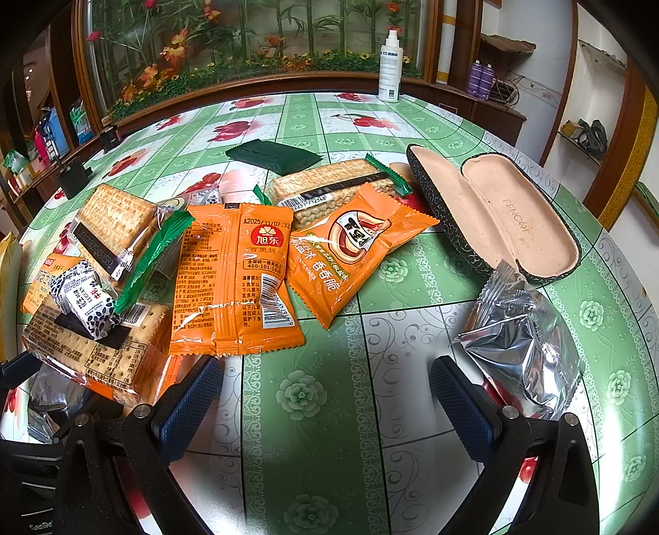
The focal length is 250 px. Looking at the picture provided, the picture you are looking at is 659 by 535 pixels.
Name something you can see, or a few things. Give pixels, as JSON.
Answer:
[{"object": "open glasses case", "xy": [494, 210]}]

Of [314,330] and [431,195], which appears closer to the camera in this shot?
[314,330]

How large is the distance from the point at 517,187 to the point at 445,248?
0.121 meters

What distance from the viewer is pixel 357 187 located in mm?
169

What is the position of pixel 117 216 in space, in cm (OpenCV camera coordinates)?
(-11.4, -3.7, 9.9)

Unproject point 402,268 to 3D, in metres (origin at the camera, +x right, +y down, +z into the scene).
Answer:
(0.046, -0.010, 0.148)

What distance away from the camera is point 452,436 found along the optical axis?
0.090 m

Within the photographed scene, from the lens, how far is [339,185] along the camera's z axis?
16.9 cm

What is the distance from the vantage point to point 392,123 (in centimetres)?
32.3

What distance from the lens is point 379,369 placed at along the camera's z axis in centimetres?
11.2

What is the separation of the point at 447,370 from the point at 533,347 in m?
0.044

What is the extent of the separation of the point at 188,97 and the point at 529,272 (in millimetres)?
1344

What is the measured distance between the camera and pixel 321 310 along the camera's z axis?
12.5 centimetres

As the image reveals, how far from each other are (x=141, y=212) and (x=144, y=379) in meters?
0.081

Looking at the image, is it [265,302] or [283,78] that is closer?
[265,302]

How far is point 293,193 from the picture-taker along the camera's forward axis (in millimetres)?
165

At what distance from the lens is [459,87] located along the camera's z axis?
909 mm
